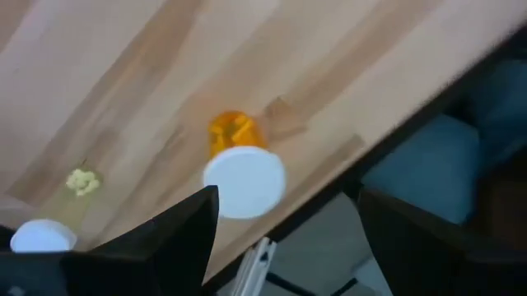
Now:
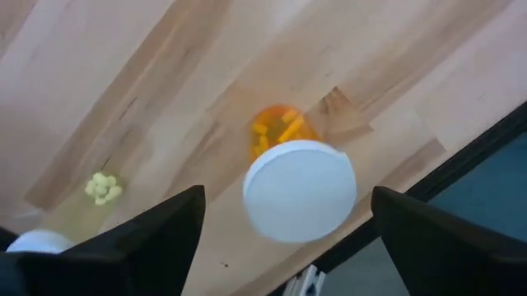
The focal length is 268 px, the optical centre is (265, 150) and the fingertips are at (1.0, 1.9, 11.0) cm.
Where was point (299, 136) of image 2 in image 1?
[247, 138]
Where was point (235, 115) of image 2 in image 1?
[196, 119]
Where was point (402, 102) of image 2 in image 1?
[330, 108]
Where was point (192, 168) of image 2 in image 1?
[161, 163]
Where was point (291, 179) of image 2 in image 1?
[237, 174]
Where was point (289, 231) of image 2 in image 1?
[238, 210]
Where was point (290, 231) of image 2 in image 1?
[238, 210]
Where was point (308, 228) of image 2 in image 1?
[251, 208]
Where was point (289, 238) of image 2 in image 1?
[236, 215]
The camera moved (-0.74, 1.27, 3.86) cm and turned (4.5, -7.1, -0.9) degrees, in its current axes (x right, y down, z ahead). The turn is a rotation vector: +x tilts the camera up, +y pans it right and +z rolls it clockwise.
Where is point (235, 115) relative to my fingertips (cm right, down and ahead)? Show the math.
Match in image 1: (196, 119)
Lens distortion: small
With the camera's turn undone = (196, 119) rotated by (-4.5, 7.1, 0.9) degrees = (231, 140)
Shift in y = 140 - 115 = 25 px
Pixels from centre = 140 - 150 = -10 px
Depth = (focal length · move down - pixels from centre · move ahead) / shift = (268 · 1.27 - (-10) · 3.86) / 25 = (340.36 - (-38.6)) / 25 = 378.96 / 25 = 15.2 cm
Right of the camera = (x - centre x) · depth / focal length = (235 - 265) · 15.2 / 268 = -1.7 cm
Down from the camera = (y - centre y) · depth / focal length = (115 - 150) · 15.2 / 268 = -2.0 cm
Offset = (right, down, depth) - fingertips = (-1.7, -2.0, 15.2) - (1.0, 1.9, 11.0) = (-2.7, -3.9, 4.2) cm
If I closed now, would that point be between the fingertips? no
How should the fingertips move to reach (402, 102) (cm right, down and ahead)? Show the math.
Match in image 1: (330, 108)
Lens distortion: small
With the camera's turn undone = (330, 108) rotated by (-4.5, 7.1, 0.9) degrees = (366, 129)
Shift in x = 366 - 402 = -36 px
Pixels from centre = 366 - 265 = 101 px
Depth = (focal length · move right - pixels from centre · move ahead) / shift = (268 · (-0.74) - 101 · 3.86) / (-36) = (-198.32 - 389.86) / (-36) = -588.18 / (-36) = 16.3 cm
Right of the camera = (x - centre x) · depth / focal length = (402 - 265) · 16.3 / 268 = 8.3 cm
Down from the camera = (y - centre y) · depth / focal length = (102 - 150) · 16.3 / 268 = -2.9 cm
Offset = (right, down, depth) - fingertips = (8.3, -2.9, 16.3) - (1.0, 1.9, 11.0) = (7.3, -4.8, 5.3) cm
If I closed now, would that point be between the fingertips? no
